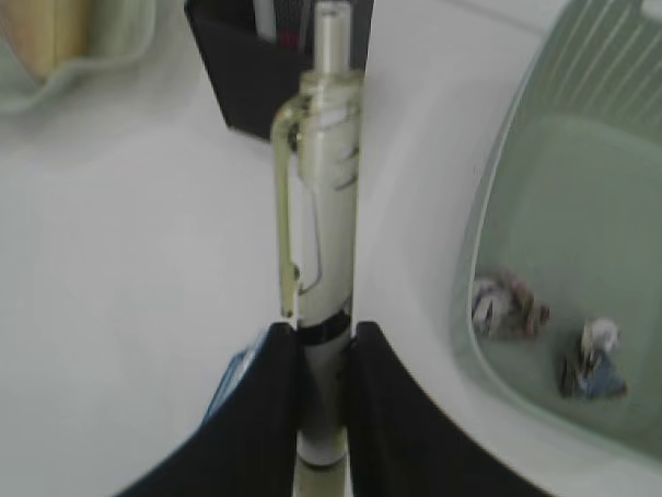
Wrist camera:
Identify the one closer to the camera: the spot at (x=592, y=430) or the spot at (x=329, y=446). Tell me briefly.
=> The spot at (x=329, y=446) is nearer.
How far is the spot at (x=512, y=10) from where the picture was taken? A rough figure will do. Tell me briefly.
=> The camera is 14 inches from the spot at (x=512, y=10).
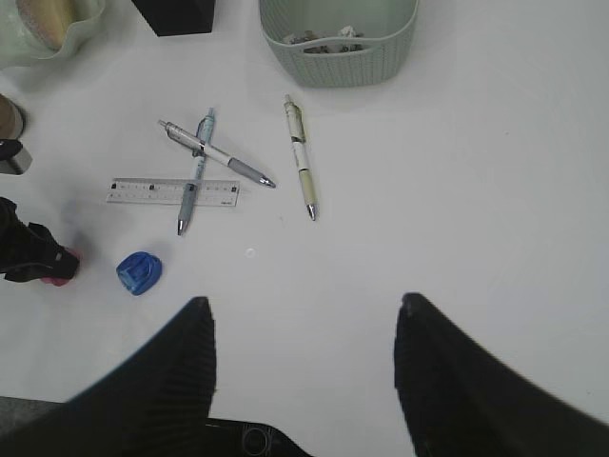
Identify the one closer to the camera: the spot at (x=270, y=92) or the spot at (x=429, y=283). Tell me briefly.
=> The spot at (x=429, y=283) is nearer.
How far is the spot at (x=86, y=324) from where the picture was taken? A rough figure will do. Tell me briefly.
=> The camera is 19 inches from the spot at (x=86, y=324).
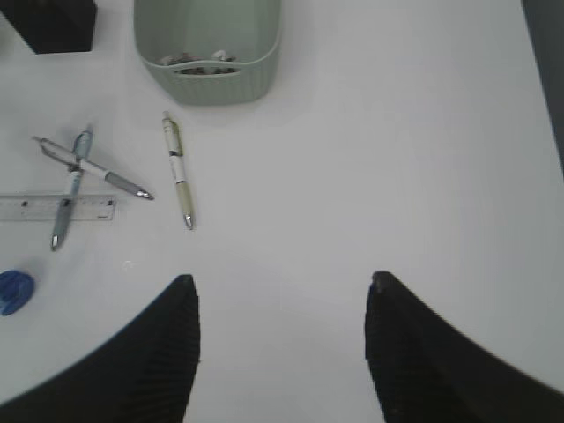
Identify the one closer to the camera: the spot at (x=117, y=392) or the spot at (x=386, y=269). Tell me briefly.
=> The spot at (x=117, y=392) is nearer.
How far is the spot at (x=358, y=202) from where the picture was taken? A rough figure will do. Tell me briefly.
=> The camera is 19 inches from the spot at (x=358, y=202).
